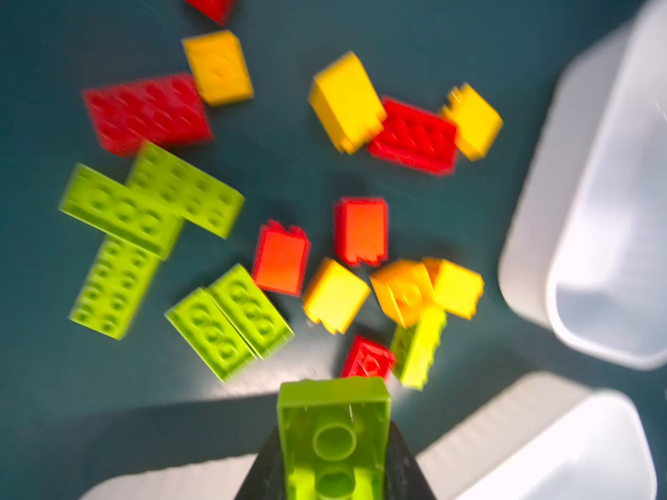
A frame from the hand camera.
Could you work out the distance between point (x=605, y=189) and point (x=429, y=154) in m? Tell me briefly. Roughly 0.201 meters.
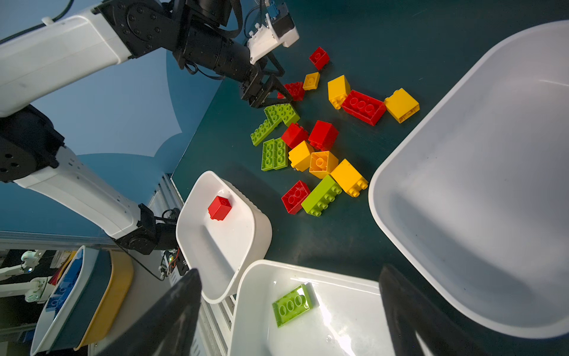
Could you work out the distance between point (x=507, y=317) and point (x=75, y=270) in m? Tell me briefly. Roughly 0.913 meters.
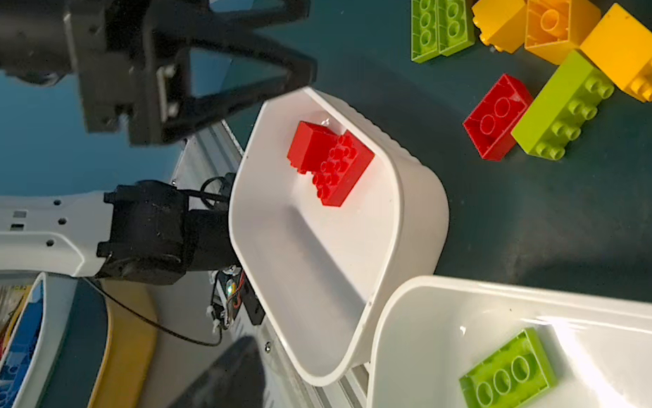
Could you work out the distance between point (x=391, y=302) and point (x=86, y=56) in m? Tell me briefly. Roughly 0.201 meters.
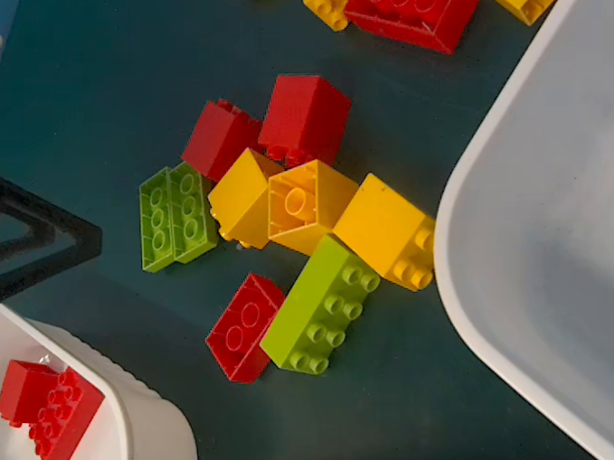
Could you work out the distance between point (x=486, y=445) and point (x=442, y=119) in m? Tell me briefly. Roughly 0.146 meters.
